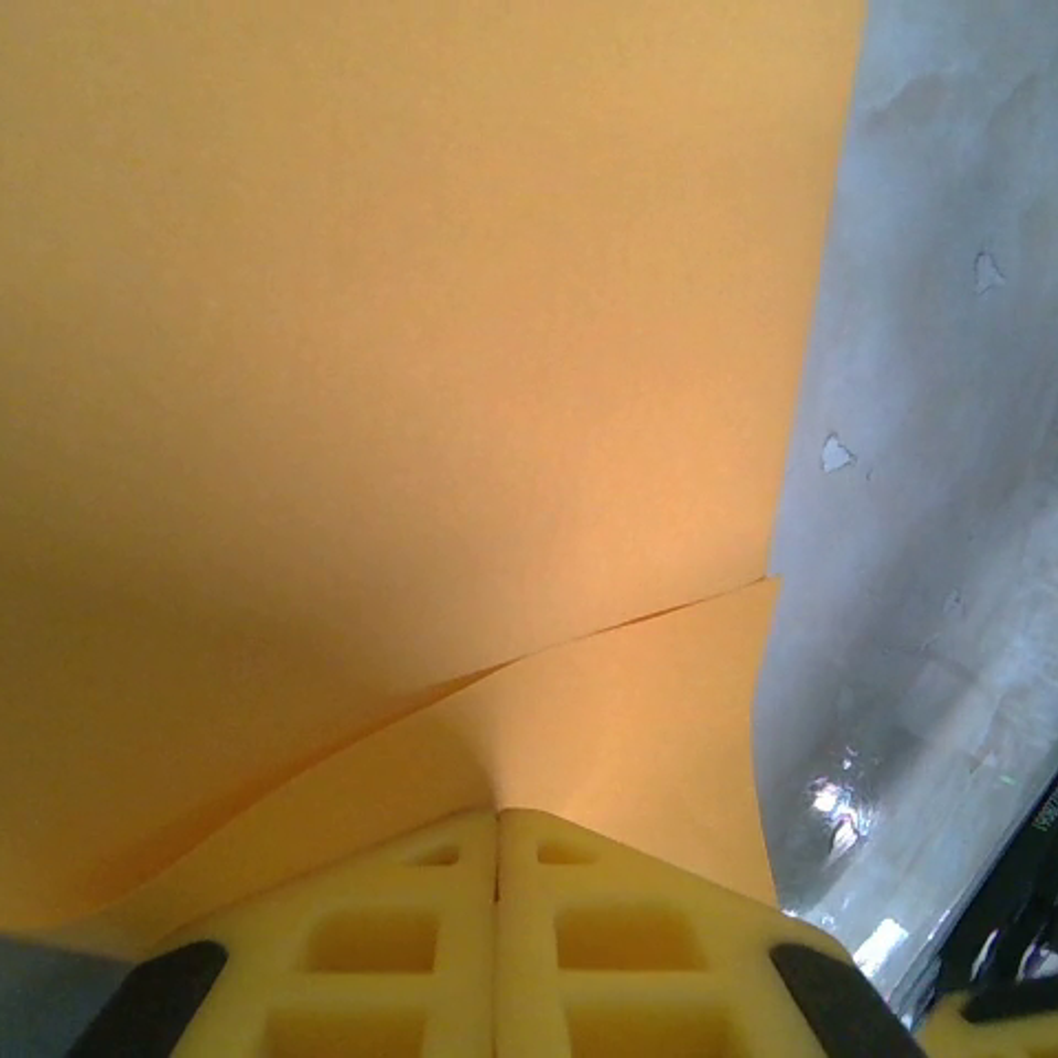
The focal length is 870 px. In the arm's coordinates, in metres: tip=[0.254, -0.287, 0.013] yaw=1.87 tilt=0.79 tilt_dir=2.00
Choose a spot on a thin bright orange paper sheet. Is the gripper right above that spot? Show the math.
Thin bright orange paper sheet: pixel (285, 364)
Where the gripper would land: (488, 847)
Error right in the image ≈ -0.021 m
Error up in the image ≈ 0.055 m
Image right, in the arm's axes = (cos(yaw), sin(yaw)) = (cos(1.87), sin(1.87)) = (-0.295, 0.956)
Image up, in the arm's axes = (-sin(yaw), cos(yaw)) = (-0.956, -0.295)
Move = error right × image right + error up × image up = -0.021 × (-0.295, 0.956) + 0.055 × (-0.956, -0.295) = (-0.046, -0.036) m
New position = tip + move = (0.254, -0.287) + (-0.046, -0.036) = (0.208, -0.323) m
Distance to move = √((-0.046)² + (-0.036)²) = 0.058 m
Lined up (within 0.02 m)? 0.058 ≥ 0.02, so no
